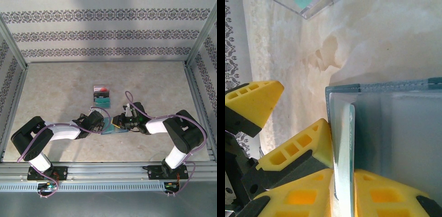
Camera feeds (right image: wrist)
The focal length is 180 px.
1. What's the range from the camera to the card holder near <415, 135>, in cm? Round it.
The range from the camera to the card holder near <415, 135> is 8 cm.
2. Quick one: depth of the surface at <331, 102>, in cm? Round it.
The surface at <331, 102> sits 15 cm from the camera.
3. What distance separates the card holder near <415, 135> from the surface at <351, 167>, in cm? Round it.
In the real scene, the card holder near <415, 135> and the surface at <351, 167> are separated by 4 cm, point to point.
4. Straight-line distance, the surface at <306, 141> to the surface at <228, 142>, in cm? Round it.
The surface at <306, 141> and the surface at <228, 142> are 9 cm apart.
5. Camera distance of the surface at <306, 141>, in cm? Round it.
In camera coordinates, the surface at <306, 141> has a depth of 14 cm.
